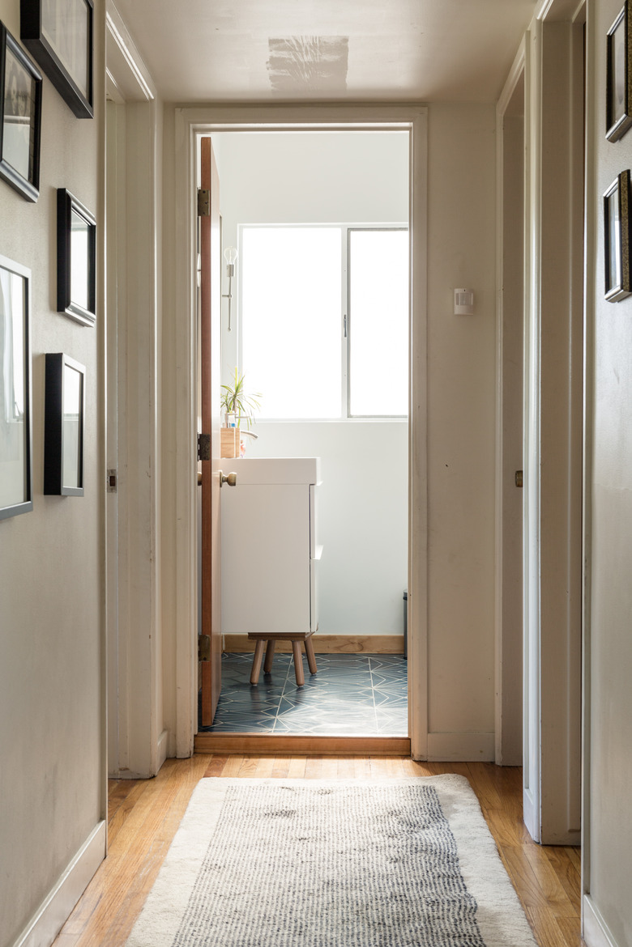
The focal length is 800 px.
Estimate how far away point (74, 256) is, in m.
1.749
